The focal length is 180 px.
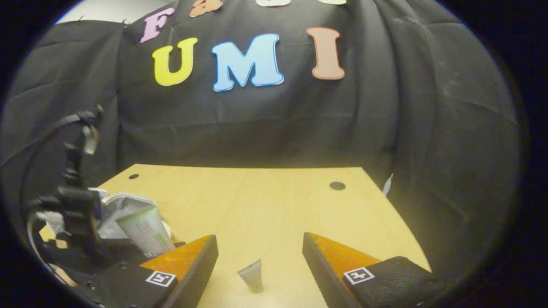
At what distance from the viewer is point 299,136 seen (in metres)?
0.735

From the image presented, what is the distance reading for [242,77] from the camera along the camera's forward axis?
68.5 centimetres

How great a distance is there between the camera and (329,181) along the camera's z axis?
0.555m

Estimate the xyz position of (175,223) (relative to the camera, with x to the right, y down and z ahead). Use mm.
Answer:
(-246, 199, 355)

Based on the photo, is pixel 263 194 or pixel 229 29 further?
pixel 229 29

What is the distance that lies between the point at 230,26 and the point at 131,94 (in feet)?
2.527

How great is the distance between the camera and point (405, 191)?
1.879ft

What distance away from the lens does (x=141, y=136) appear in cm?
84.3

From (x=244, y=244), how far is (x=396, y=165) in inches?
28.52

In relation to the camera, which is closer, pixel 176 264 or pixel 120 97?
pixel 176 264

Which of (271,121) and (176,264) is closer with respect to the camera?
(176,264)

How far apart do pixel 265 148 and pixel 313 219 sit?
45.9 centimetres

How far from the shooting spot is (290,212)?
1.355 ft

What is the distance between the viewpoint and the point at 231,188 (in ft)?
1.730

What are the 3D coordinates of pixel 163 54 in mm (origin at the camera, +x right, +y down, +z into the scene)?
(-611, -657, 683)

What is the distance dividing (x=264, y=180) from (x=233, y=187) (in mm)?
108

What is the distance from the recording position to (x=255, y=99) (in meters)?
0.707

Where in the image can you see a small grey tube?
(252, 276)
